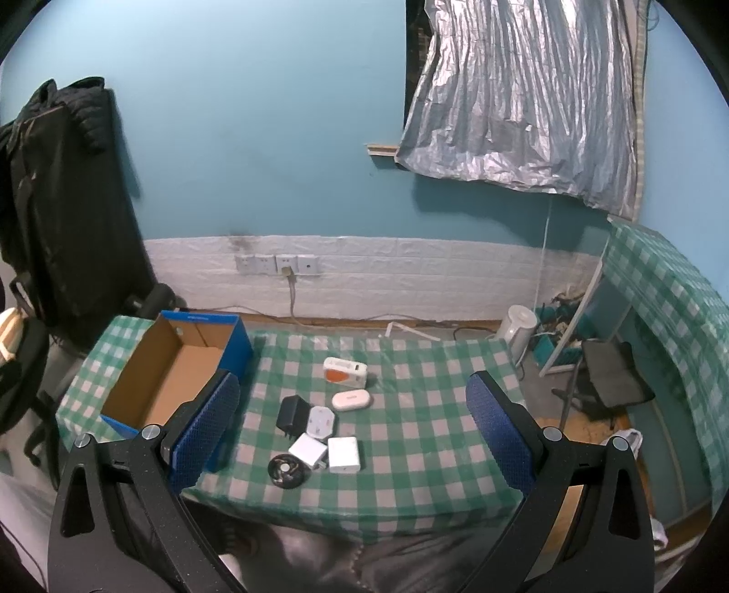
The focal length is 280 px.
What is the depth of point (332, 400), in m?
0.519
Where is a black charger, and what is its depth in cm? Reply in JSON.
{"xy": [292, 414], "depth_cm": 45.8}
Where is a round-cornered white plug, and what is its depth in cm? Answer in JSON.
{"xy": [321, 421], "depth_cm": 48.3}
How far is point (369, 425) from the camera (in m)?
0.501
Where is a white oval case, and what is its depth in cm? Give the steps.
Pixel: (352, 401)
Endpoints: (331, 403), (372, 397)
Apparent size = sqrt((372 - 331)**2 + (403 - 397)**2) = 41 px
Real size ~ 8.0 cm
Depth = focal length * real size / apparent size = 280 * 8.0 / 41 = 54.6 cm
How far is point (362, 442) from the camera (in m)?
0.471
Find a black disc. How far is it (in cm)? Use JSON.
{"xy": [285, 470], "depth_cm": 38.2}
